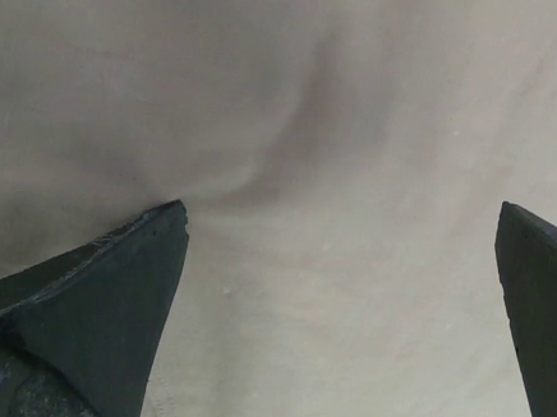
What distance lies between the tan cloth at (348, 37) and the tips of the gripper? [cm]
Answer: 5.0 cm.
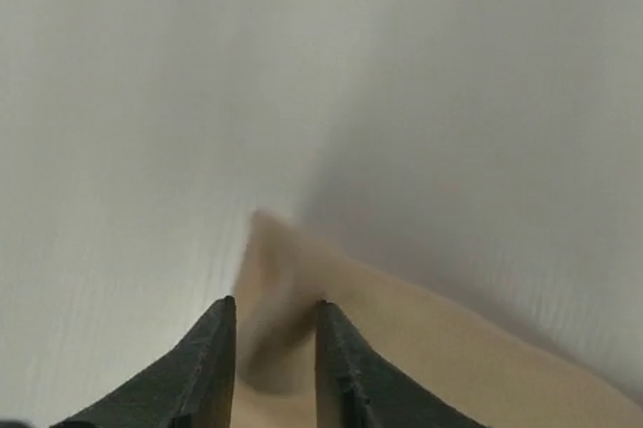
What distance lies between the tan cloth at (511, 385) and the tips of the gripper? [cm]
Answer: 13.2 cm.
